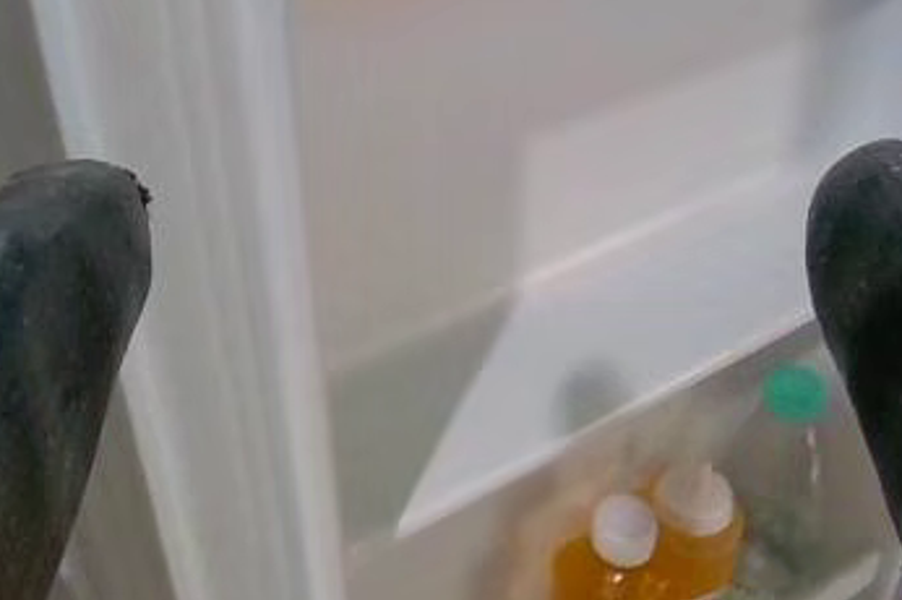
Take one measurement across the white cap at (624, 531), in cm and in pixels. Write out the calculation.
Physical size ≈ 3.2 cm
Opposite edges: (624, 496), (624, 567)
Apparent size = 567 − 496 = 71 px
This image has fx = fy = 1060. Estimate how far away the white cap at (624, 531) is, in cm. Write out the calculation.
Distance = focal length × physical size / apparent size = 1060 × 3.2 / 71 = 47.8 cm
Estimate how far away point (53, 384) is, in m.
0.08
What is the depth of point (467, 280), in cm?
39.2
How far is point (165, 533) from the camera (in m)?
0.37
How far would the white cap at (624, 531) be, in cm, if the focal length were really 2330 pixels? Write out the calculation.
Distance = focal length × physical size / apparent size = 2330 × 3.2 / 71 = 105.0 cm
